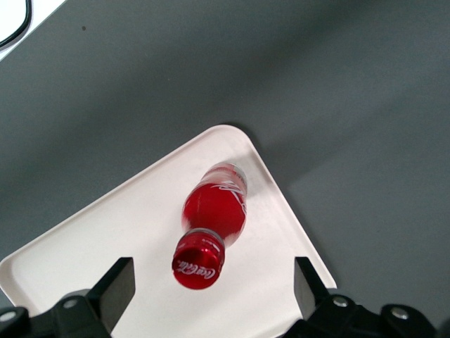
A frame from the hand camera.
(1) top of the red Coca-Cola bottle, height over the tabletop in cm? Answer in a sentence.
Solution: Measured up from the tabletop, the highest point of the red Coca-Cola bottle is at 17.6 centimeters.
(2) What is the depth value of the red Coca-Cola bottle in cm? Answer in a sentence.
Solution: Along the camera's viewing axis, the red Coca-Cola bottle is 18.6 centimeters out.
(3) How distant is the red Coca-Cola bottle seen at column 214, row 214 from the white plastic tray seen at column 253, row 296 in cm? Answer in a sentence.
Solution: The real-world distance between the white plastic tray seen at column 253, row 296 and the red Coca-Cola bottle seen at column 214, row 214 is approximately 20.4 centimeters.
